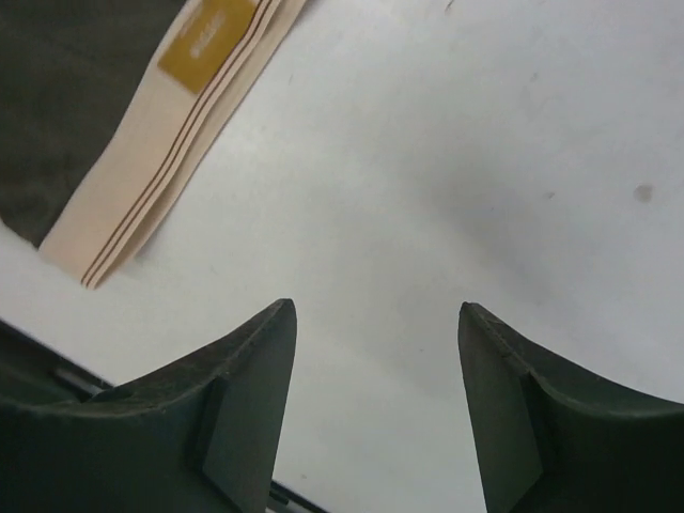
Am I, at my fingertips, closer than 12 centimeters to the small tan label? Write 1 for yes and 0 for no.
0
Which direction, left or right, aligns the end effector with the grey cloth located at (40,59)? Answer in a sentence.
For alignment with the grey cloth, the direction of travel is left.
